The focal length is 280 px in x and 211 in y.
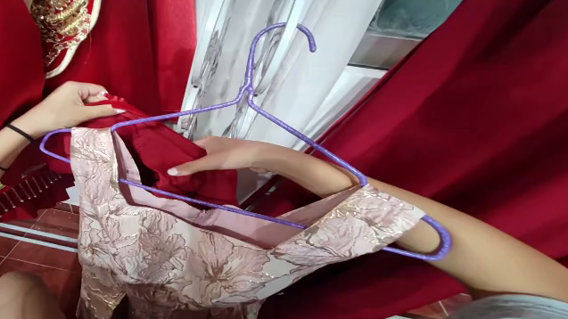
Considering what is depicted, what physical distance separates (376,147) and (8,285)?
28.95 inches

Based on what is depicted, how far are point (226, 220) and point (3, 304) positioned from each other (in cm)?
45.6

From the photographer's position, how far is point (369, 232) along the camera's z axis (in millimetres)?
282

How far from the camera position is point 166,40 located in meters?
0.419

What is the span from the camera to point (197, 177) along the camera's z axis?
13.06 inches

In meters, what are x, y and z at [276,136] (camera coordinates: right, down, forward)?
(-0.018, -0.069, 0.670)

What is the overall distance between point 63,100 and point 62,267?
1007 mm

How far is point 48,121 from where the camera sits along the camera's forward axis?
0.227m

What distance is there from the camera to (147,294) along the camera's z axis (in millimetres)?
390

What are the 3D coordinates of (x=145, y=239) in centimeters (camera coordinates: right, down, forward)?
(-15.8, 13.1, 30.9)

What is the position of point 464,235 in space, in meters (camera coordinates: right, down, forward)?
(0.127, 0.077, 0.290)

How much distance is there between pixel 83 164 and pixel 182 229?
0.162 m

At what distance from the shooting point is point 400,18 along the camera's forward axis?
68.2 centimetres

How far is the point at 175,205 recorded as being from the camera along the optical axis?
32.4 cm

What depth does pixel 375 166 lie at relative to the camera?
555mm

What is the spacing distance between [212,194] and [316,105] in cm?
37.5

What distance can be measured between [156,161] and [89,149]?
0.077 metres

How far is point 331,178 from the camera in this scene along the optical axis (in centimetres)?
29.6
